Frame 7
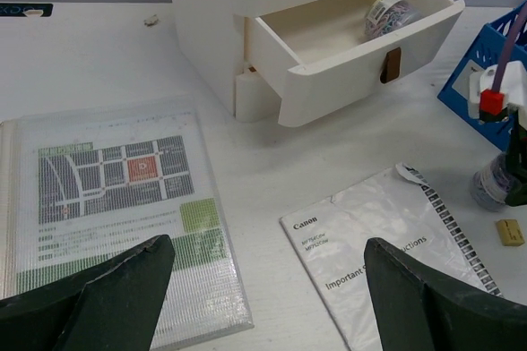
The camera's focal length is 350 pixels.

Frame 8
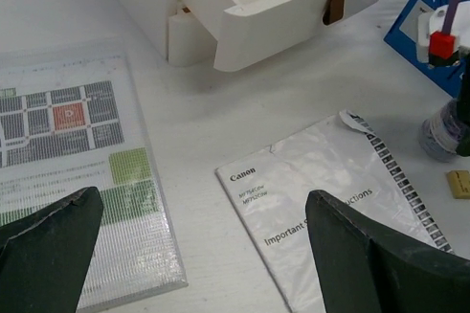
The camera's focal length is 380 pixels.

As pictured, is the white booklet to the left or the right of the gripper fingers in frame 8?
right
